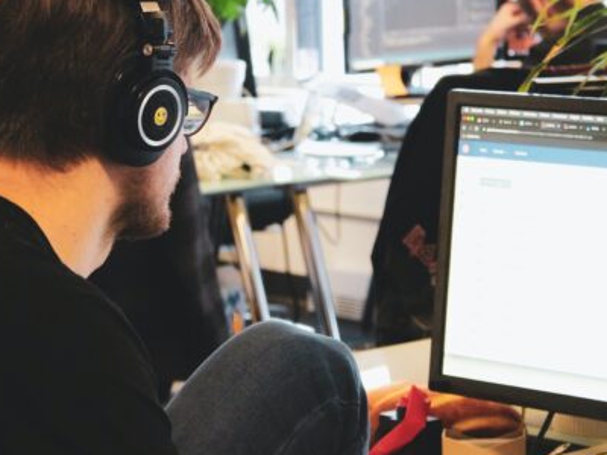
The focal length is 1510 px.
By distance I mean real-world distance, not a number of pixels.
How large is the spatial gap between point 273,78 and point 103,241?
4.89 metres

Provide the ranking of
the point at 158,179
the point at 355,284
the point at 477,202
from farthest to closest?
the point at 355,284 > the point at 477,202 > the point at 158,179

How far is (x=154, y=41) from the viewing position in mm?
1179

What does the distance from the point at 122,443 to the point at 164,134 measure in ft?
1.00

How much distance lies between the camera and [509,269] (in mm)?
1584

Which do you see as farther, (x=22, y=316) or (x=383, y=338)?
(x=383, y=338)

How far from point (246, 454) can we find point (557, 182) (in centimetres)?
44

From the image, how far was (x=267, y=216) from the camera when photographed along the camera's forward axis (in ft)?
14.9

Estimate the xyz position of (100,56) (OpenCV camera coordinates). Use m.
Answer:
(-0.15, -0.13, 1.15)

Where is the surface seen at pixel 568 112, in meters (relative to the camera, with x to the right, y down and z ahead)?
(0.27, -0.12, 1.55)

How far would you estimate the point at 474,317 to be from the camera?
5.28 ft

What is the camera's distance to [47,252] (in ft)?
3.63

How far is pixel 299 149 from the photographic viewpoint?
13.9ft

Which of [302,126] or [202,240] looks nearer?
[202,240]

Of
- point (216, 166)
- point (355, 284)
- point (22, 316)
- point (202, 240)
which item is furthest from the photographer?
point (355, 284)

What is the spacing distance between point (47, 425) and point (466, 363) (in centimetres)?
71

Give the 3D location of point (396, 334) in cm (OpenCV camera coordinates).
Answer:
(19, 22, 314)

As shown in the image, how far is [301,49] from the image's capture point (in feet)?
15.5

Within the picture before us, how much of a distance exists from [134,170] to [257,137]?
2.78 meters

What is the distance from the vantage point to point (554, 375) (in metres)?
1.57

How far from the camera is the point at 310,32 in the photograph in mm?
4789

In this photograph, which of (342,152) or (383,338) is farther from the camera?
(342,152)

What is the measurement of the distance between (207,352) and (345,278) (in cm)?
246
